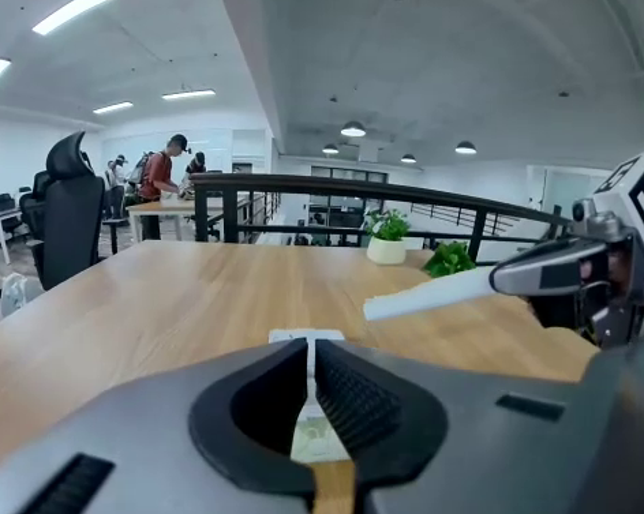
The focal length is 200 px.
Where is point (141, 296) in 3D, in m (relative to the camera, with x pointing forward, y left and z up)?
(0.342, 0.374, -0.091)

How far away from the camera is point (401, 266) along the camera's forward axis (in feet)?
2.13

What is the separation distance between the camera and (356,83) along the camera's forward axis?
11.638 ft

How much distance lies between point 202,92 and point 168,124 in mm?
1619

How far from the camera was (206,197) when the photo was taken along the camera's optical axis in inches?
33.53

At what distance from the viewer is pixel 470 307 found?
1.395ft

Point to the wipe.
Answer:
[429, 293]

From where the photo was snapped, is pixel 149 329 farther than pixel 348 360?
Yes

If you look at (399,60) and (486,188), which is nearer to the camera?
(399,60)

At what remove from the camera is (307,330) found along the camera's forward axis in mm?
262

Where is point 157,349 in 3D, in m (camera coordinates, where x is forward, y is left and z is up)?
(0.239, 0.236, -0.141)

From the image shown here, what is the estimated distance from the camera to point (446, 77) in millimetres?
2773

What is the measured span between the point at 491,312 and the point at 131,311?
2.463ft

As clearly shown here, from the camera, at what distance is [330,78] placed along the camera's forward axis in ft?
11.11

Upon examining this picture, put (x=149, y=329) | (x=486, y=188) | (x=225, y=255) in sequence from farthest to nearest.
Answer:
(x=486, y=188) > (x=225, y=255) > (x=149, y=329)

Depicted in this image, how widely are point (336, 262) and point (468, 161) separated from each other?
715.5 cm

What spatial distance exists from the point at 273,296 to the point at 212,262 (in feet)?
0.84

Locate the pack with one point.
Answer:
[319, 438]

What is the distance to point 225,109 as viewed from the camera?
383.6 cm
